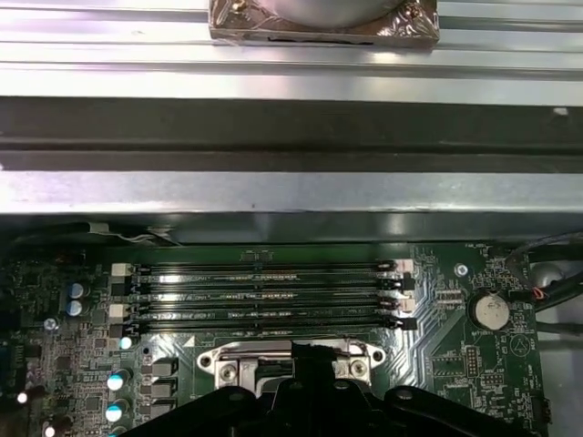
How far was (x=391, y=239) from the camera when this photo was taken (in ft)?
0.660

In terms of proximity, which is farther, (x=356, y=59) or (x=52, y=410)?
(x=356, y=59)

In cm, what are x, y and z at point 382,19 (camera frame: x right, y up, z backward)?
(6.4, 14.2, -24.8)

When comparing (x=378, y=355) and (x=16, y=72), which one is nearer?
(x=378, y=355)

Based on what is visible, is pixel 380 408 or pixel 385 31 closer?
pixel 380 408

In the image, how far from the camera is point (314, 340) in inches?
7.90

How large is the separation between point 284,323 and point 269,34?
0.624ft

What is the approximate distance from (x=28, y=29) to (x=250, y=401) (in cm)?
27.3

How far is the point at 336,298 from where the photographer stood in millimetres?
204

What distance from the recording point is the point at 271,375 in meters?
0.190

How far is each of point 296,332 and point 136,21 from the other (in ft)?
0.756

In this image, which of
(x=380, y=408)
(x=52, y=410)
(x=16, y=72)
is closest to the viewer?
(x=380, y=408)

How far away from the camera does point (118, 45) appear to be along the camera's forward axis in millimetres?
237

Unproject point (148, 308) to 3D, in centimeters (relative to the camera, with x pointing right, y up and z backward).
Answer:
(-7.7, -4.6, -19.6)

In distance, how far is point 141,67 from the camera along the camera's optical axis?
235mm

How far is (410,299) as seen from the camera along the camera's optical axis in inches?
7.52

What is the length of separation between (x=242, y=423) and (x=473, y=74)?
0.264 m

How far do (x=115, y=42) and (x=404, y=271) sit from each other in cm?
23.4

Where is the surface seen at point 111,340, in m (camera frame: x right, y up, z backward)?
(-0.096, -0.063, -0.194)

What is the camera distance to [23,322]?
19.4 centimetres

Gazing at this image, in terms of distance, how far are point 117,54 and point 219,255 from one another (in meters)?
0.152

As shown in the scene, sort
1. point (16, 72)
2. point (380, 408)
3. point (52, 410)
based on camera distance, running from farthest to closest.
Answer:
point (16, 72)
point (52, 410)
point (380, 408)

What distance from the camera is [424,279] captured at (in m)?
0.211
